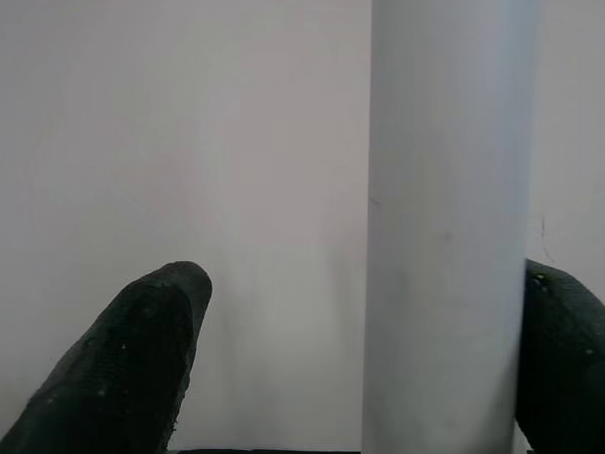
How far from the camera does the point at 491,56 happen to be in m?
0.062

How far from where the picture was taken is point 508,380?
0.071 metres

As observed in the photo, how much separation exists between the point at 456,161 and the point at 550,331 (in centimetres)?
3.2

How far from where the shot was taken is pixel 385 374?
0.071 metres

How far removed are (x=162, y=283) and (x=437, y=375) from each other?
0.052 meters

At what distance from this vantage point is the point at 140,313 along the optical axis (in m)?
0.069

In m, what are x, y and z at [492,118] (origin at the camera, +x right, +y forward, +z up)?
(0.029, 0.063, 0.017)

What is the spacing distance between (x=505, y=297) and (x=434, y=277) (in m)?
0.014

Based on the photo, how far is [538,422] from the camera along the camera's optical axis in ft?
0.218

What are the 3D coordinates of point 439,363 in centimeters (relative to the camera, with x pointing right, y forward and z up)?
(2.3, 6.7, -2.3)

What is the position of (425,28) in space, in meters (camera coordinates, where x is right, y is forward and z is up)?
(0.019, 0.062, 0.031)

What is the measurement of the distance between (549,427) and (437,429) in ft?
0.058

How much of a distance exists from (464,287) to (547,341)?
17 millimetres

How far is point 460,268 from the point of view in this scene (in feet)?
0.219

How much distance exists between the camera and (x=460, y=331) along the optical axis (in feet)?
0.220

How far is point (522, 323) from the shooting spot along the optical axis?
72mm

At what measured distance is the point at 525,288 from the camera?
0.072 metres

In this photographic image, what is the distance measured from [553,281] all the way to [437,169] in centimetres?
2.9
